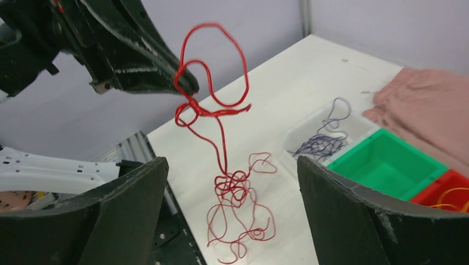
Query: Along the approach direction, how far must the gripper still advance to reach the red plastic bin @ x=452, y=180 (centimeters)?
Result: 9.3
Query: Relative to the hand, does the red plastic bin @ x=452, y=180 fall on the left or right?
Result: right
